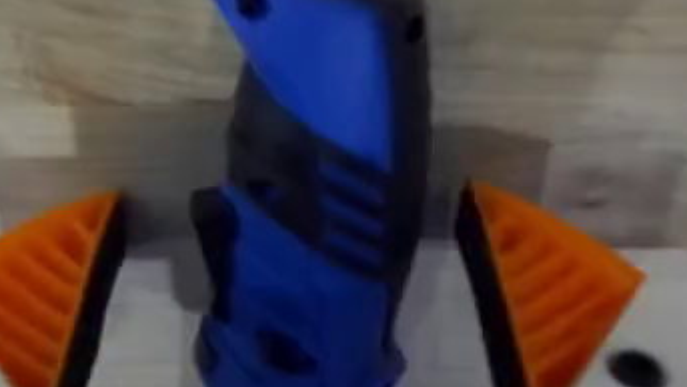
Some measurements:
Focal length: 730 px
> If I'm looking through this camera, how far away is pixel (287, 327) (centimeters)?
Maybe 17.3 cm.
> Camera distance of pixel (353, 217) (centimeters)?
Approximately 16.1 cm.
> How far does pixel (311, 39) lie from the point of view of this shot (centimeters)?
Around 14.3 cm.
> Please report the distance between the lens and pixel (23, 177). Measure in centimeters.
The camera is 18.8 cm from pixel (23, 177).
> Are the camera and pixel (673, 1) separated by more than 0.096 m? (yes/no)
yes
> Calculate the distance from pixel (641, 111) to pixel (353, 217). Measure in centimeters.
Estimated: 8.8 cm.
